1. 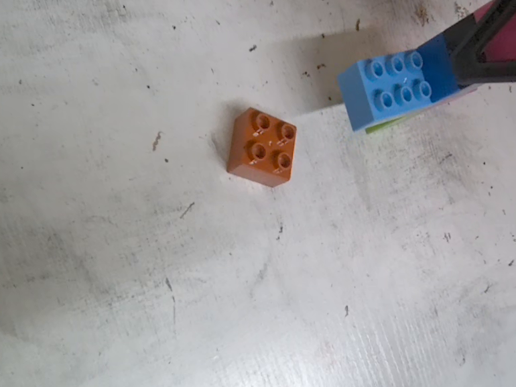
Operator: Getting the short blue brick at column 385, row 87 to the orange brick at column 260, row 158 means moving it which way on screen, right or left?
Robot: left
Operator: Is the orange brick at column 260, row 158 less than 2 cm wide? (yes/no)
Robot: no
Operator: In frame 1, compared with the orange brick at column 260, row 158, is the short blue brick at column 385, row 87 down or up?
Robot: up
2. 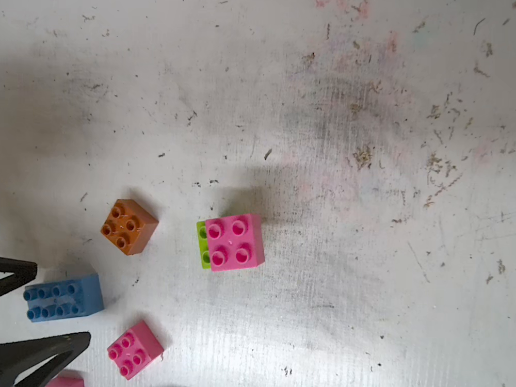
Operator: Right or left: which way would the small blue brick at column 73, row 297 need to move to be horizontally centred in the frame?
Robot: right
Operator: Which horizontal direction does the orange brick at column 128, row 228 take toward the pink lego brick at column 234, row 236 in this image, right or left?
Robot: right
